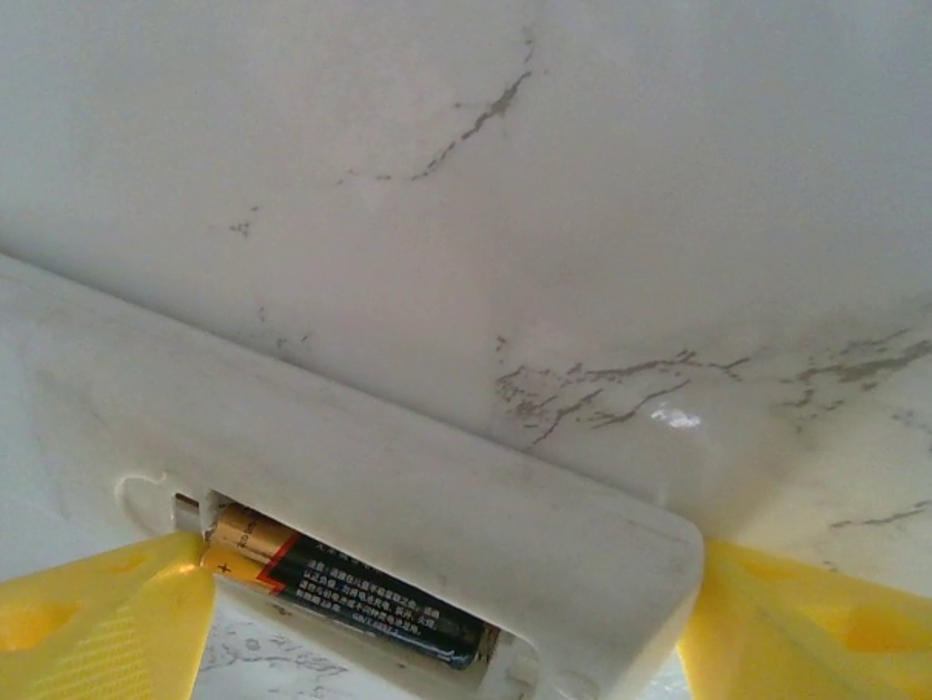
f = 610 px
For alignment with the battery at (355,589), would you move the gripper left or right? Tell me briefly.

Left, judging by the image.

